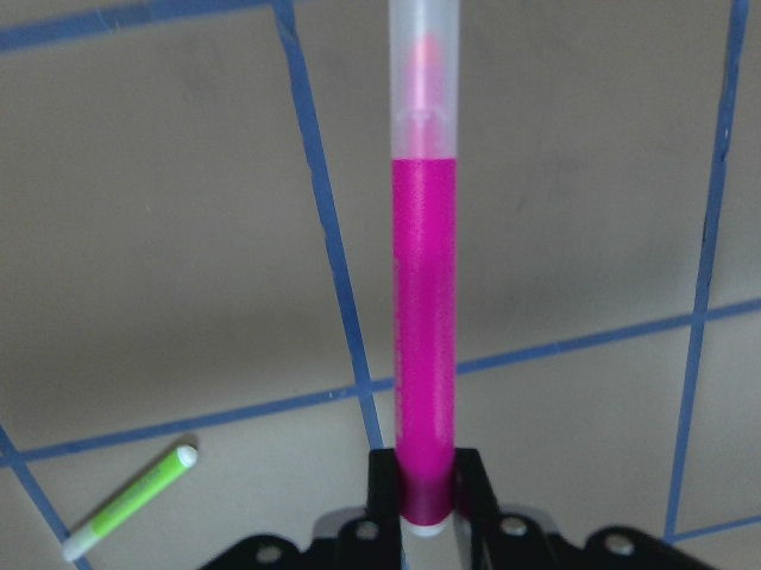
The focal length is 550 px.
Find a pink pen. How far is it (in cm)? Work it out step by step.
Location: (423, 24)
Opposite edges: (394, 267), (454, 267)
Span in pixels = 454 - 394 = 60 px
Real span: about 1.4 cm
Distance = focal length * real span / span in pixels = 550 * 1.4 / 60 = 12.8 cm
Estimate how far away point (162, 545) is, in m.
0.420
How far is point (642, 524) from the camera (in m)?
0.477
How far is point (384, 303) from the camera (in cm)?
34.9
